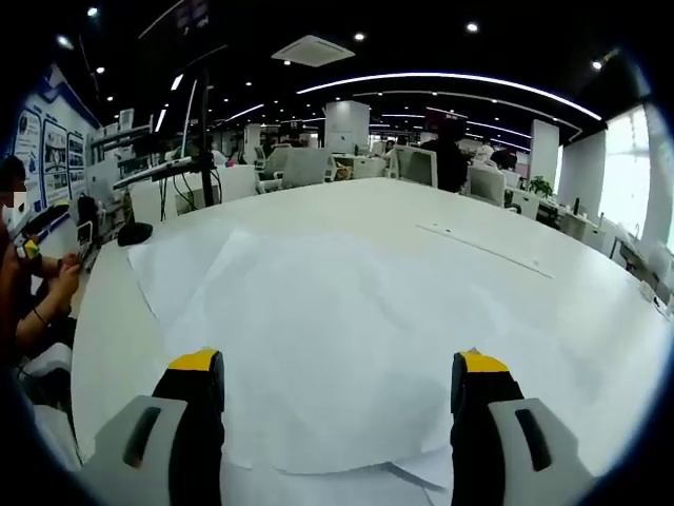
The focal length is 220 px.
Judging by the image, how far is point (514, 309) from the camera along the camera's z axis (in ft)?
0.609

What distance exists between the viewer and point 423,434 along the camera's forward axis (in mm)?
90

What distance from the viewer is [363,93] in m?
4.347

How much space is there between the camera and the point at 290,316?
182 mm

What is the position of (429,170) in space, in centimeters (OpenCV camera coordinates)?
(71.6, -66.8, 153.8)

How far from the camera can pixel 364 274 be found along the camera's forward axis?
0.247 metres

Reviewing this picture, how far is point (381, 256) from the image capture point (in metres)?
0.289

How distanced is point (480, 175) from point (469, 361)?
2.282 meters

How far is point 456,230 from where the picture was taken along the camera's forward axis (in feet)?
1.319

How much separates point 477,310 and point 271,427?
0.685 feet

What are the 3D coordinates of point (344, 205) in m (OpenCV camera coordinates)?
(0.017, -0.120, 0.515)

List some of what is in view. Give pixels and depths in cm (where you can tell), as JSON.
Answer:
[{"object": "white table", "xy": [506, 221], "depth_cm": 50.8}, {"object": "mouse", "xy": [135, 234]}]

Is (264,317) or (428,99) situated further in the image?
(428,99)

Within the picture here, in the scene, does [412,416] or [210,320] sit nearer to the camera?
[412,416]

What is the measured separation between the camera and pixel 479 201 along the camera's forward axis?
2.390ft

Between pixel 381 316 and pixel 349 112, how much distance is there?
5174 mm

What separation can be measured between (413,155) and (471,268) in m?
1.664

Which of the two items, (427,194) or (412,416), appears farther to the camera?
(427,194)
